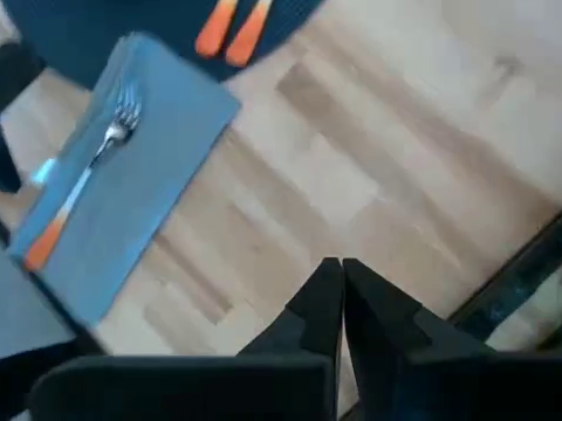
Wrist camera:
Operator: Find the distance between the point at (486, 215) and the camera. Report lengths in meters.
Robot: The depth is 0.261 m.
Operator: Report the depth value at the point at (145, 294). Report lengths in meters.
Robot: Approximately 0.346 m.
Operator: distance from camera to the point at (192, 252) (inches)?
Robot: 13.1 in from the camera.
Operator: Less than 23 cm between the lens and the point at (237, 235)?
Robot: No.
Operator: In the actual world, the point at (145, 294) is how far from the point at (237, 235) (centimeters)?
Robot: I'd say 10.2 cm.
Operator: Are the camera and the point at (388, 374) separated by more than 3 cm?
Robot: Yes.
